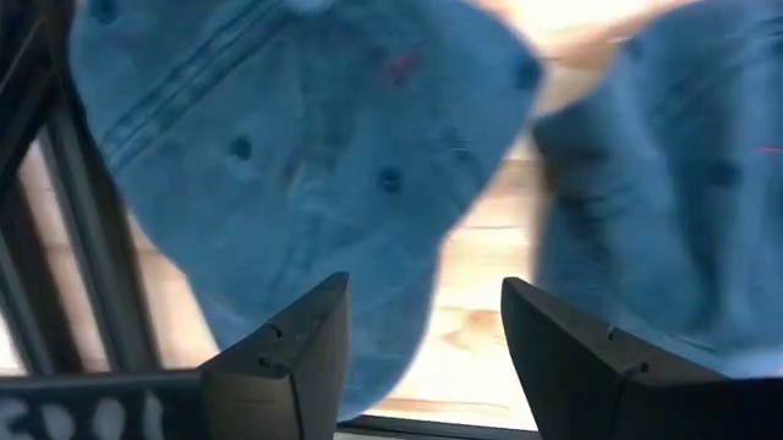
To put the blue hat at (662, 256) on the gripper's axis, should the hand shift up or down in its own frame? down
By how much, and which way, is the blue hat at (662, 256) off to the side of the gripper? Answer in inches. right by 4.6 in
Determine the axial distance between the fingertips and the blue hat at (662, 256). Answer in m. around 0.073 m
